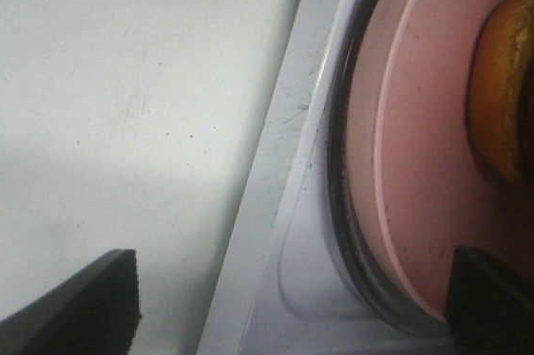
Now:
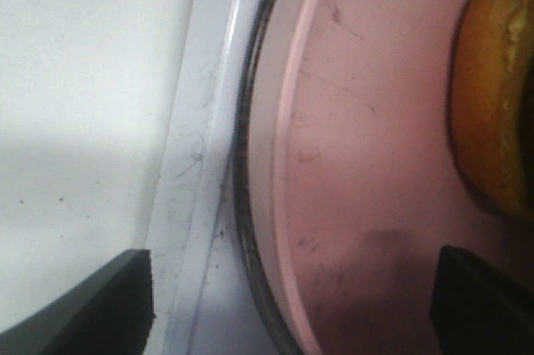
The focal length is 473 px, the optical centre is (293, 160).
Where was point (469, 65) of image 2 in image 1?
[486, 64]
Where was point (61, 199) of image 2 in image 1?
[191, 136]
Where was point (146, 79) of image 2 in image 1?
[253, 56]
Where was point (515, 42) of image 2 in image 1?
[519, 49]
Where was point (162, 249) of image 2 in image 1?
[268, 173]
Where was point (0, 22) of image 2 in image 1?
[171, 6]
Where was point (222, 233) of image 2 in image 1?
[311, 165]
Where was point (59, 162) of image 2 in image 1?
[193, 109]
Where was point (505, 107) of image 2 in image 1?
[509, 94]
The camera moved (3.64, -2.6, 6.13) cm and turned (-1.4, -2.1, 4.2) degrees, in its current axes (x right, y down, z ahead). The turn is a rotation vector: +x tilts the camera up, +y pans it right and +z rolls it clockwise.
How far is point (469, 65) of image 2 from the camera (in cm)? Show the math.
In image 1: (486, 64)
Lens distortion: small
With the camera's turn undone = (486, 64) rotated by (1.4, 2.1, -4.2) degrees = (499, 35)
Disparity in x = 499 - 469 = 30 px
Pixels from centre = 499 - 293 = 206 px
Depth = (focal length * move right - pixels from centre * move ahead) / disparity = (473 * 3.64 - 206 * 6.13) / 30 = (1721.72 - 1262.78) / 30 = 458.94 / 30 = 15.3 cm
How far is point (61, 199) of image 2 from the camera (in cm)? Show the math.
In image 1: (191, 136)
Lens distortion: small
With the camera's turn undone = (191, 136) rotated by (1.4, 2.1, -4.2) degrees = (207, 131)
Disparity in x = 207 - 61 = 146 px
Pixels from centre = 207 - 293 = -86 px
Depth = (focal length * move right - pixels from centre * move ahead) / disparity = (473 * 3.64 - (-86) * 6.13) / 146 = (1721.72 - (-527.18)) / 146 = 2248.9 / 146 = 15.4 cm
